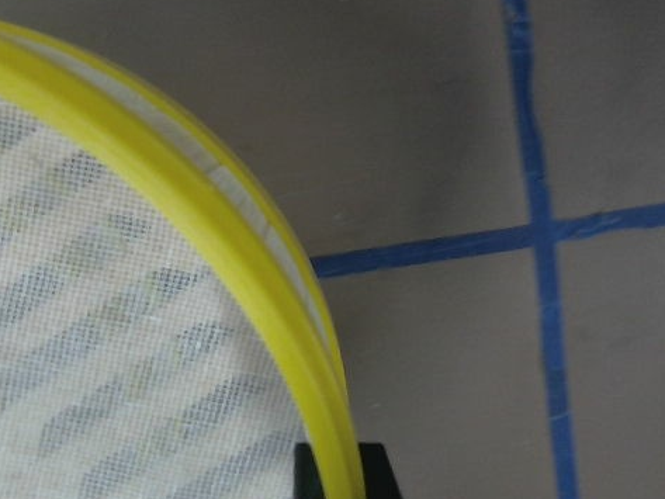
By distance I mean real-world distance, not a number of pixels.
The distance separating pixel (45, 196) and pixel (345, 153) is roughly 15.3 centimetres.
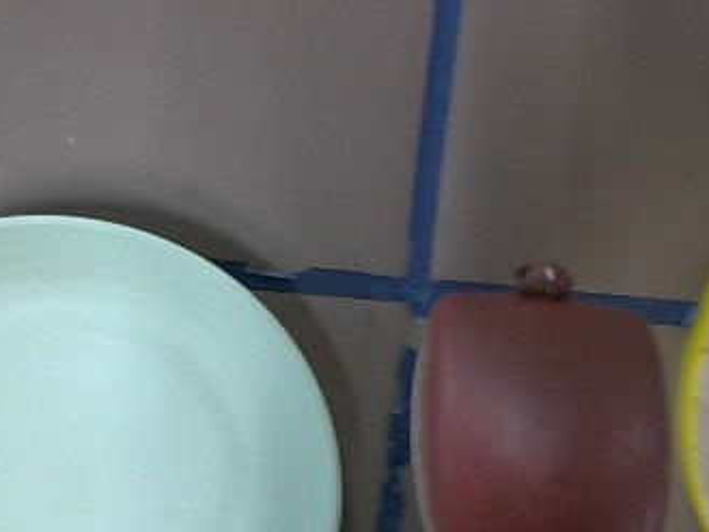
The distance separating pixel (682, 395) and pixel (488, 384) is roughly 25.6 centimetres.
